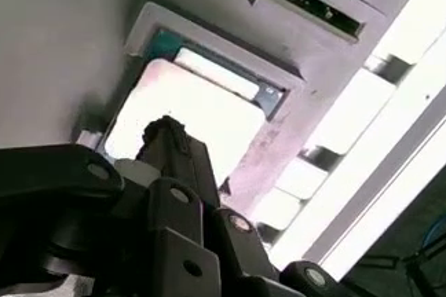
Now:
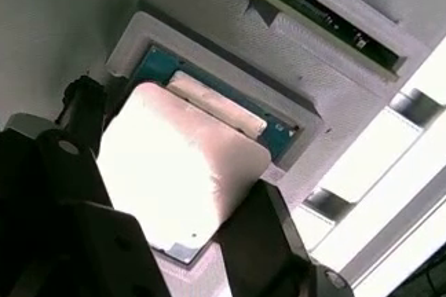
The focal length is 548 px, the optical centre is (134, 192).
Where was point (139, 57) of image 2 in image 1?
[150, 38]
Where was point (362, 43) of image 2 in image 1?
[330, 15]
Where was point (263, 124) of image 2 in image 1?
[256, 88]
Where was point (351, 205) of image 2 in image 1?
[341, 156]
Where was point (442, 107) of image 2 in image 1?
[411, 66]
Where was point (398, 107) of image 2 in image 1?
[376, 70]
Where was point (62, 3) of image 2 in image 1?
[86, 0]
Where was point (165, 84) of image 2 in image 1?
[173, 59]
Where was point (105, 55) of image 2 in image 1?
[123, 40]
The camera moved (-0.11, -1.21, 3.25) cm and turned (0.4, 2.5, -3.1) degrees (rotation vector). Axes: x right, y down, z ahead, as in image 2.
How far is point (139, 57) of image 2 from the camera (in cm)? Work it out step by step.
In image 1: (150, 38)
Lens distortion: small
Corrected for the turn = (150, 38) rotated by (-0.4, -2.5, 3.1) degrees = (134, 43)
Disparity in y = 43 − 57 = -14 px
Pixels from centre = 43 − 192 = -149 px
Depth = (focal length × move down − pixels from centre × move ahead) ÷ disparity = (548 × (-1.21) − (-149) × 3.25) ÷ (-14) = (-663.08 − (-484.25)) ÷ (-14) = -178.83 ÷ (-14) = 12.8 cm
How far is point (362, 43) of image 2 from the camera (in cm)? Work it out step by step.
In image 1: (330, 15)
Lens distortion: small
Corrected for the turn = (330, 15) rotated by (-0.4, -2.5, 3.1) degrees = (312, 32)
Disparity in x = 312 − 362 = -50 px
Pixels from centre = 312 − 134 = 178 px
Depth = (focal length × move right − pixels from centre × move ahead) ÷ disparity = (548 × (-0.11) − 178 × 3.25) ÷ (-50) = (-60.28 − 578.5) ÷ (-50) = -638.78 ÷ (-50) = 12.8 cm
